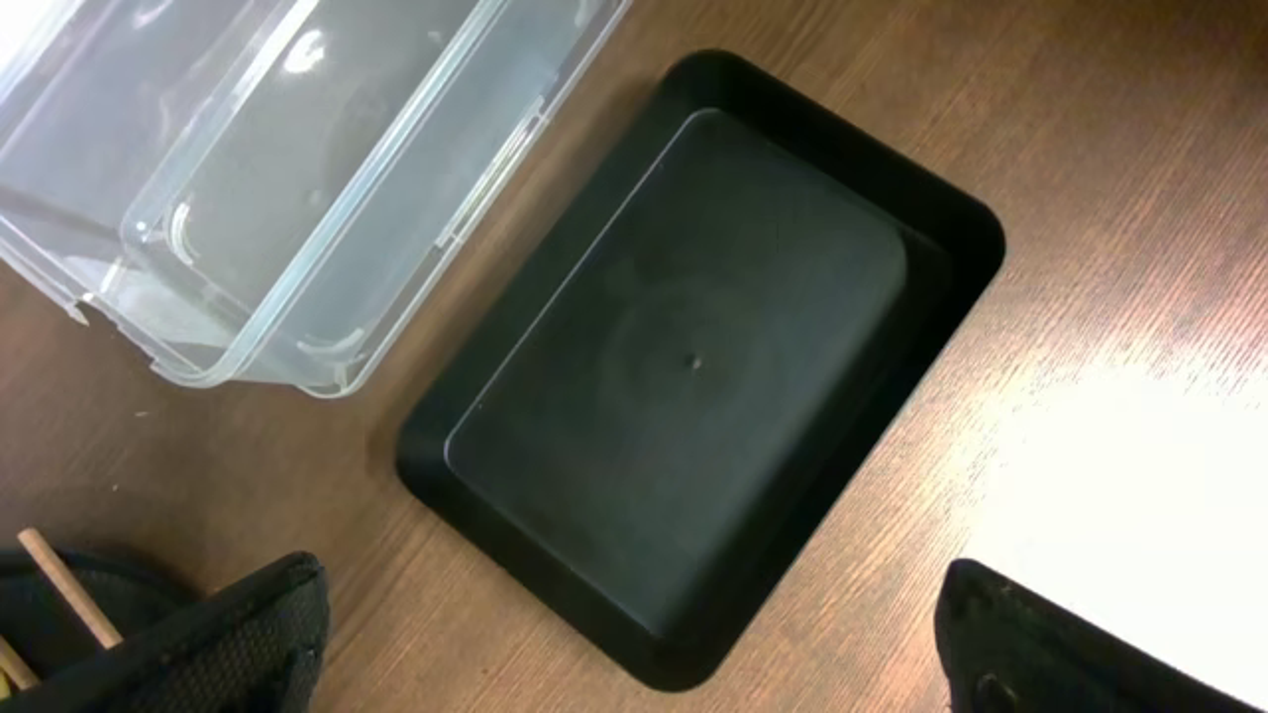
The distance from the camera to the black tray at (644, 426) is 0.339 m.
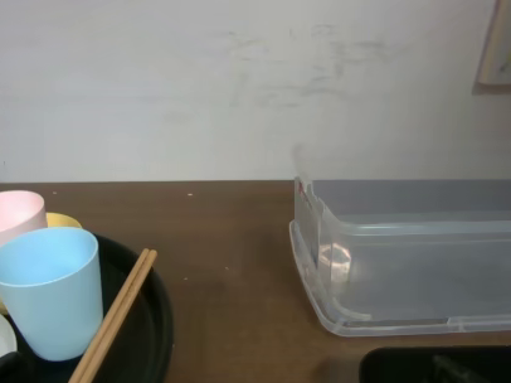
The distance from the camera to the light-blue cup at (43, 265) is 0.325 m.
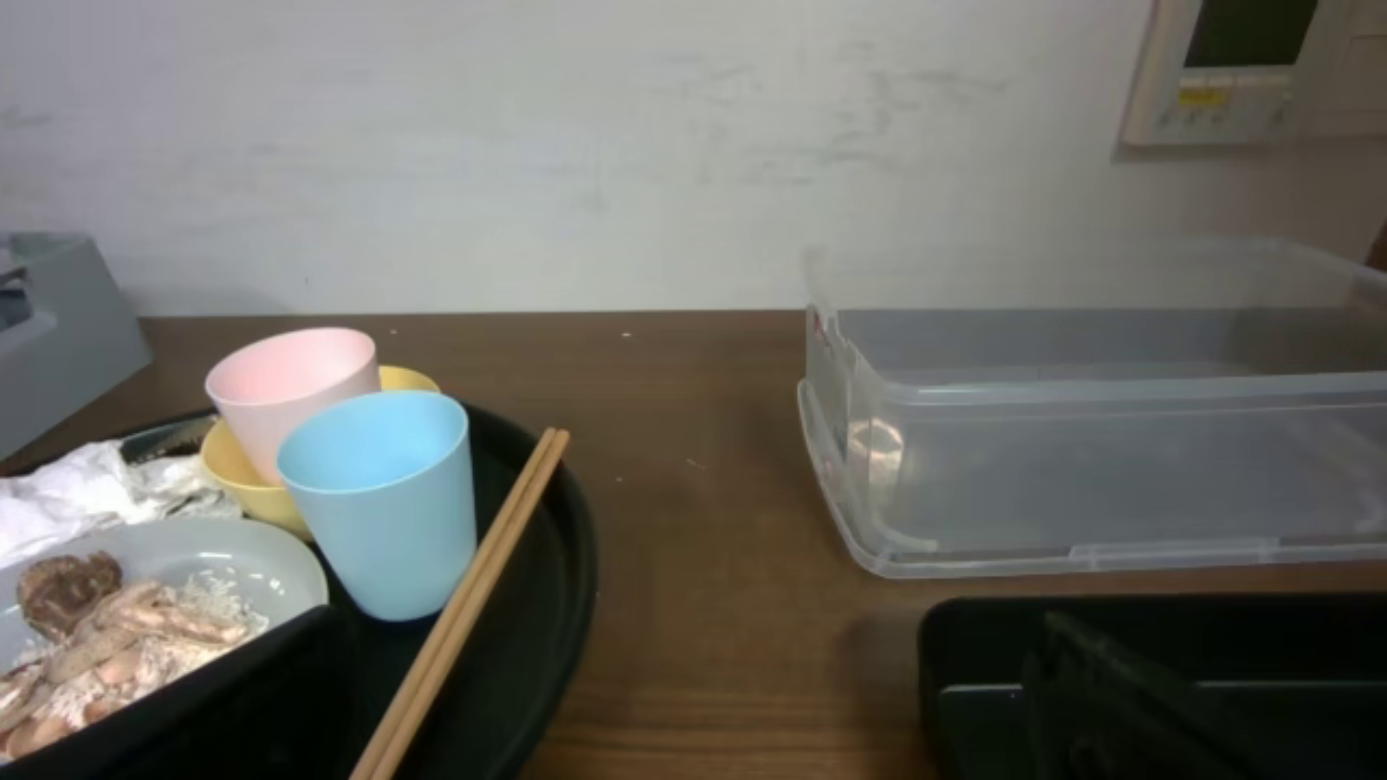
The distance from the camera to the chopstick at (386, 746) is 0.253 m.
